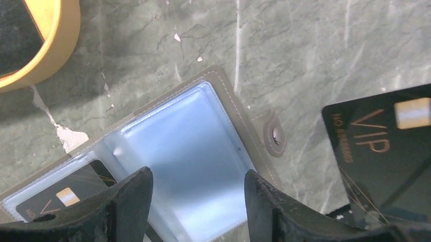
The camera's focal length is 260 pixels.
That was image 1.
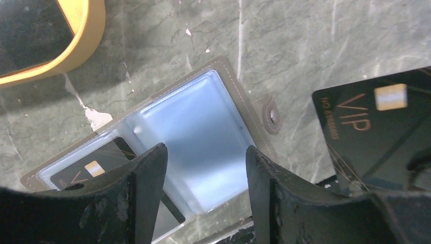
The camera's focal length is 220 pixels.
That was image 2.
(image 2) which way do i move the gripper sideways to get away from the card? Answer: right
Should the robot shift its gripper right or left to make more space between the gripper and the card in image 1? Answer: right
